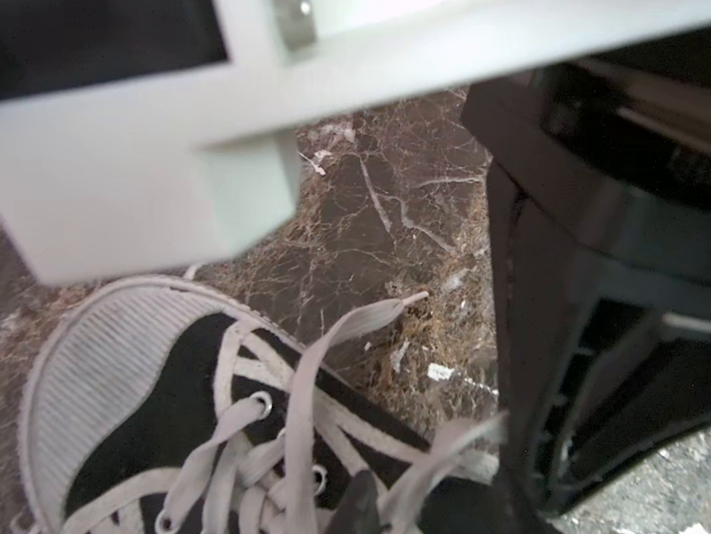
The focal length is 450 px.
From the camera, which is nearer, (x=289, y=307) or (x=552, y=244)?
(x=552, y=244)

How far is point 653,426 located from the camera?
0.09 meters

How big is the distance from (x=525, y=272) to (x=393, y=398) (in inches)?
5.32

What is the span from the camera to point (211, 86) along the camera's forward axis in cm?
4.7

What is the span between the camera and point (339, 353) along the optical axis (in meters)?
0.21

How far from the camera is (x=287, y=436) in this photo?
0.484 feet

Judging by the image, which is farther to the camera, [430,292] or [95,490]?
[430,292]

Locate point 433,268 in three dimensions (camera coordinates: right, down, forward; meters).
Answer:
(0.039, 0.000, 0.221)

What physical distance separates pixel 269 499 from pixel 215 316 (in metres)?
0.06

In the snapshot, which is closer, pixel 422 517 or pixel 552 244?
pixel 552 244

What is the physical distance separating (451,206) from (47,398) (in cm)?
17.7

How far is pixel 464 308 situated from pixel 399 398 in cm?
4.9

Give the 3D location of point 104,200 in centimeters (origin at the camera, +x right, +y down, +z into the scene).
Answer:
(-2.6, -0.7, 5.3)

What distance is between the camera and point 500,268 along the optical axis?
9.1 cm

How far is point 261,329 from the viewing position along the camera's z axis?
178 millimetres

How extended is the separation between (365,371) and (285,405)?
0.187 ft

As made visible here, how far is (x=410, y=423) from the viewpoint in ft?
0.65

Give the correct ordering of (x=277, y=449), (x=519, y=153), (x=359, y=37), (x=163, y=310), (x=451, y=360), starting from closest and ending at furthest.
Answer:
1. (x=359, y=37)
2. (x=519, y=153)
3. (x=277, y=449)
4. (x=163, y=310)
5. (x=451, y=360)

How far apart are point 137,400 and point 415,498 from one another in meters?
0.10

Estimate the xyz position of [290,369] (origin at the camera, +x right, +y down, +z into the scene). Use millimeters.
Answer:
(-21, 33, 164)

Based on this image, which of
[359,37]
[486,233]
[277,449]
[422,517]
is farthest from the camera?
[486,233]

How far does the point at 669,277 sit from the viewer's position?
5.5 cm

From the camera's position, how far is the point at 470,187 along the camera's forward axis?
235 millimetres
